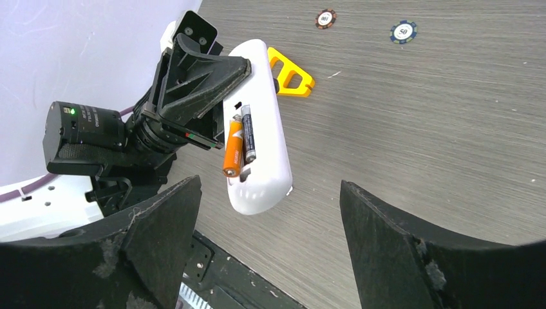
**Does the yellow plastic triangle fall short of being as close to the camera as the dark battery near column 245, row 109?
A) yes B) no**
A

**To bring the camera into contact with one of the yellow plastic triangle or the dark battery near column 245, row 109, which needs less travel?
A) the yellow plastic triangle B) the dark battery**
B

**With y measured downward from the top of the image, whose center has the higher y number, the orange battery near column 234, row 145 or the yellow plastic triangle?
A) the yellow plastic triangle B) the orange battery**
B

